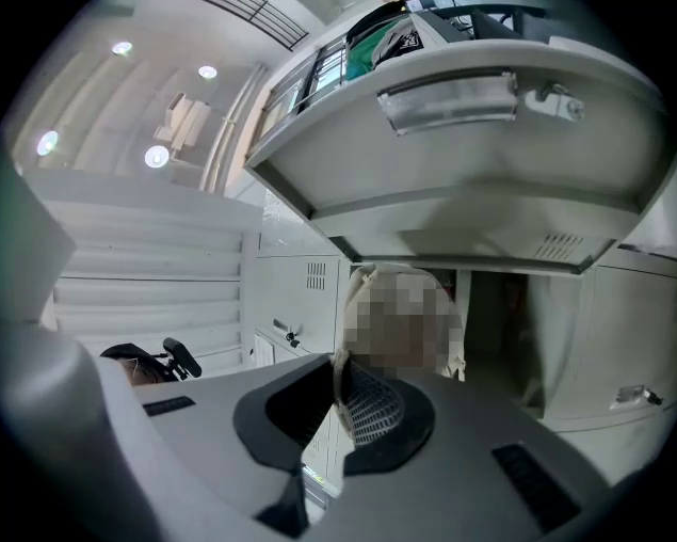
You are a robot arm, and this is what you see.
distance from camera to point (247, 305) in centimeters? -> In this image, the depth of point (247, 305) is roughly 140.0 centimetres.
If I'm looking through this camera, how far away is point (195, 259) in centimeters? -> The range from the camera to point (195, 259) is 112.4 centimetres.
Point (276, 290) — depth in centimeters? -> The range from the camera to point (276, 290) is 50.3 centimetres.
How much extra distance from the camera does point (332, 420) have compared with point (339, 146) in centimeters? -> Point (332, 420) is more remote from the camera than point (339, 146) by 22.6 centimetres.
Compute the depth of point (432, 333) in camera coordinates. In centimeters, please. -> Point (432, 333) is at a depth of 10.7 centimetres.
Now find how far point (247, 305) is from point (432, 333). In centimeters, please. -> Point (432, 333) and point (247, 305) are 161.7 centimetres apart.
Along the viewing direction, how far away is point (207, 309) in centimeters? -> From where the picture was taken, point (207, 309) is about 121.4 centimetres away.
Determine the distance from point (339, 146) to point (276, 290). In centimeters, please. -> A string stretched from point (339, 146) to point (276, 290) would measure 46.5 centimetres.
